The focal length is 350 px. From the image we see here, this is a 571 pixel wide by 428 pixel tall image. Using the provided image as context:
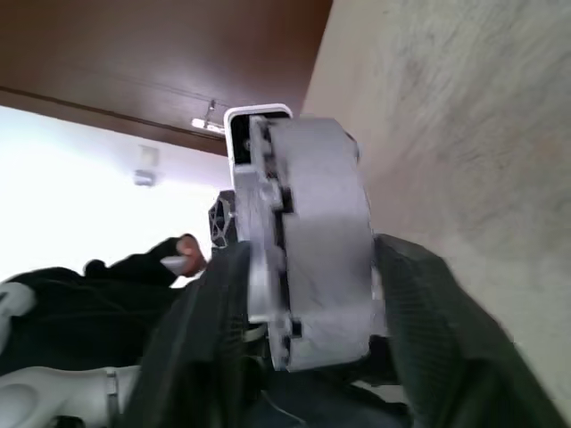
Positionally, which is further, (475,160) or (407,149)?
(407,149)

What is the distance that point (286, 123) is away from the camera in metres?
0.112

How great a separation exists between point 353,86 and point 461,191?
0.260 meters

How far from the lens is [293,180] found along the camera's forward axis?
99 mm

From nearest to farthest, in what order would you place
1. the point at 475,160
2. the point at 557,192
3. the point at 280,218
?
the point at 280,218
the point at 557,192
the point at 475,160

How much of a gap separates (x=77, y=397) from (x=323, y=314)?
318 mm

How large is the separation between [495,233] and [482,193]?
0.088 ft

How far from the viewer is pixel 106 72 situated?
3.389ft

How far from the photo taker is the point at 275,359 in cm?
10.3

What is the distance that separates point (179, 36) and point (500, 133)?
1.009 metres

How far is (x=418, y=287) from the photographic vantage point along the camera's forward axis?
0.071m

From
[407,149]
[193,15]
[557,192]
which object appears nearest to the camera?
[557,192]

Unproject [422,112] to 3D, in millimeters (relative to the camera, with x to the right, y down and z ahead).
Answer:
(114, -80, 277)

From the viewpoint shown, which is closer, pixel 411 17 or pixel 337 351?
pixel 337 351

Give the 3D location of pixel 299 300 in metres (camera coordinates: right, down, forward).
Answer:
(0.005, 0.025, 0.099)

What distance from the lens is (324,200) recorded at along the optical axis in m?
0.098

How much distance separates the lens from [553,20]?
17.6 centimetres

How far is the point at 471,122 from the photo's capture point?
0.731 feet

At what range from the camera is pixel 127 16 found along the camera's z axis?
0.947 meters

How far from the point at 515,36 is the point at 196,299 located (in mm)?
231

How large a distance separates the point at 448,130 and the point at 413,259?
0.201 metres

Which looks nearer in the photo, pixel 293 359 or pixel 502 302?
pixel 293 359

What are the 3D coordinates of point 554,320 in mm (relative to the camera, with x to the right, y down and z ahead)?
(122, 48, 153)
